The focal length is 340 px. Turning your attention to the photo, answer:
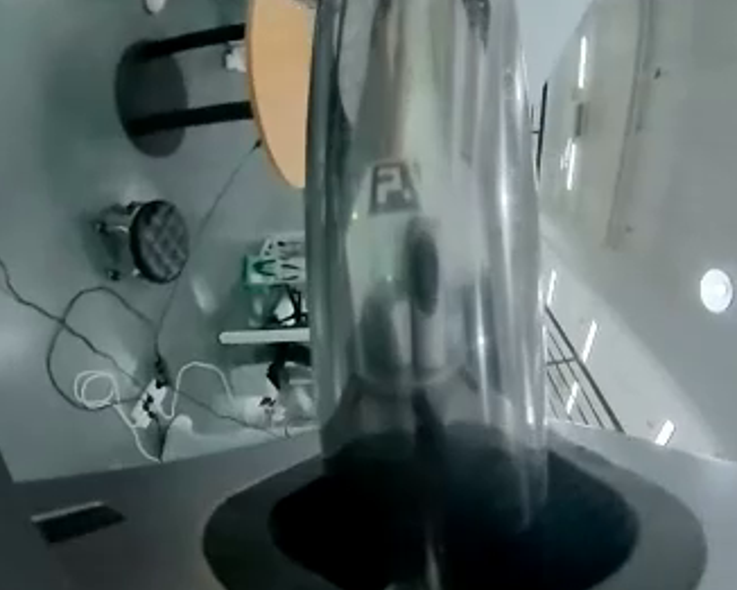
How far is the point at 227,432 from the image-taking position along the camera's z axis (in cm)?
231.4

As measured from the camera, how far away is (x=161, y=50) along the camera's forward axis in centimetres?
139.0

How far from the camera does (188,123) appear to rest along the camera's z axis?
1394 millimetres

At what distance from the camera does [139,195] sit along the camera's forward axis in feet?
5.12

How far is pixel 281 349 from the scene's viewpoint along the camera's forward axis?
2.86 m

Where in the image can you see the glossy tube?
(417,163)

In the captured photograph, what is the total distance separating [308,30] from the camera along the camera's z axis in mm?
1458
